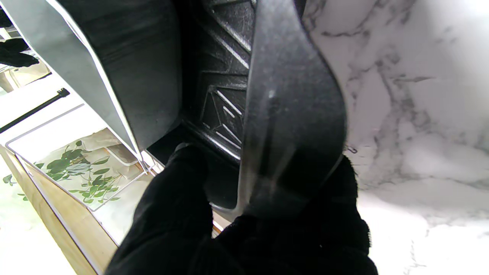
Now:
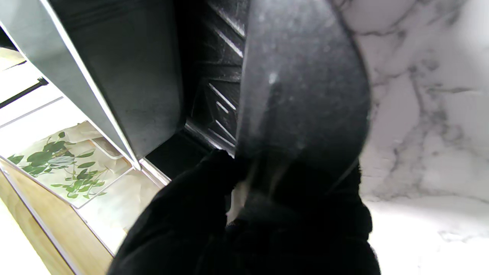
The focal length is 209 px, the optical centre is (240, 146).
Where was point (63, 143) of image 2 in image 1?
[80, 151]
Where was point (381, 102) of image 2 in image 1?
[357, 94]
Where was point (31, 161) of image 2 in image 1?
[50, 168]
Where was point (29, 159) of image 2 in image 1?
[48, 167]
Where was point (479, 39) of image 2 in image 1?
[429, 34]
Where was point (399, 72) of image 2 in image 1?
[369, 67]
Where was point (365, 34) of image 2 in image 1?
[337, 36]
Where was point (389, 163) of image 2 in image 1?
[372, 151]
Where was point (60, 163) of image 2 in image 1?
[77, 170]
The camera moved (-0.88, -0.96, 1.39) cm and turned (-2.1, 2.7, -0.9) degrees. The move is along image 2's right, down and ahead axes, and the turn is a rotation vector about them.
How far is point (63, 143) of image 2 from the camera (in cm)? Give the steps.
Match in image 1: (80, 151)
Lens distortion: small
Corrected for the turn = (80, 151) rotated by (2.1, -2.7, 0.9) degrees = (64, 141)
Parallax in y = 141 - 143 = -2 px, too small to triangulate
Depth ≈ 86.2 cm
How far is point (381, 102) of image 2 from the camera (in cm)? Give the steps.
Match in image 1: (357, 94)
Lens distortion: small
Corrected for the turn = (357, 94) rotated by (2.1, -2.7, 0.9) degrees = (346, 89)
Parallax in x = 346 - 381 = -35 px
Pixels from centre = 346 - 240 = 106 px
Depth = (focal length × move right - pixels from centre × move ahead) / parallax = (209 × (-0.88) - 106 × 1.39) / (-35) = (-183.92 - 147.34) / (-35) = -331.26 / (-35) = 9.5 cm
